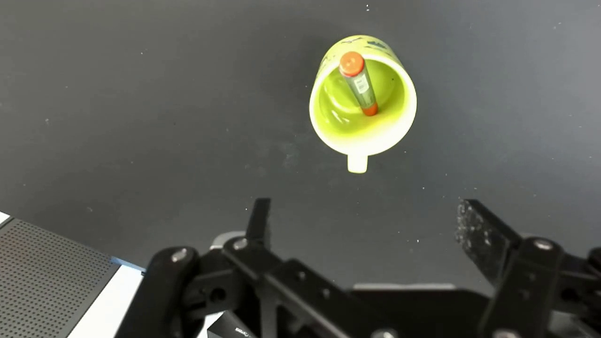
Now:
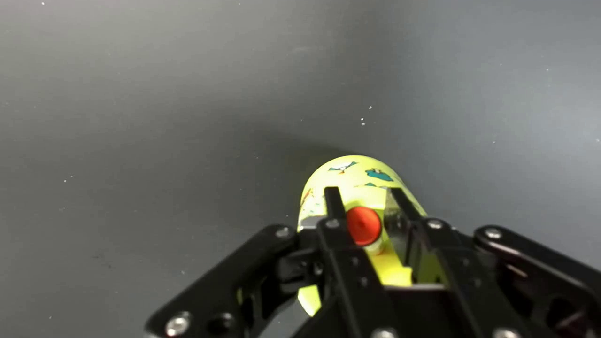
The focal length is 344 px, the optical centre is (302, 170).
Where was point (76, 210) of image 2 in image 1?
[150, 76]
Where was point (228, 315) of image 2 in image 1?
on the gripper
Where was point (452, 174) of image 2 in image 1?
[439, 54]
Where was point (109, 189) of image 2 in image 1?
[174, 60]
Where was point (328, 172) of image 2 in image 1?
[341, 43]
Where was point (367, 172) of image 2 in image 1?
[368, 42]
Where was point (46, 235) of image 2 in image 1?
[128, 96]
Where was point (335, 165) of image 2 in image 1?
[347, 40]
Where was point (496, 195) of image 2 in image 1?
[472, 73]
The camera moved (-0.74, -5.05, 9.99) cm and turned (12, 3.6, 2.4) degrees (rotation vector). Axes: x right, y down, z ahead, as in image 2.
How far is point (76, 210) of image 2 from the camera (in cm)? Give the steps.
Same point in image 1: (150, 76)
Lens distortion: small
Corrected for the turn = (150, 76) rotated by (-12, -3.6, -2.4) degrees = (127, 155)
Disparity in y = 155 - 210 = -55 px
Pixels from centre = 155 - 170 = -15 px
Depth = (focal length * move down - pixels from centre * move ahead) / disparity = (344 * (-5.05) - (-15) * 9.99) / (-55) = (-1737.2 - (-149.85)) / (-55) = -1587.35 / (-55) = 28.9 cm
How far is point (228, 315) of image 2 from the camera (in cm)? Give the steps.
Same point in image 1: it moves with the camera, so can't triangulate
Estimated depth: about 8.6 cm
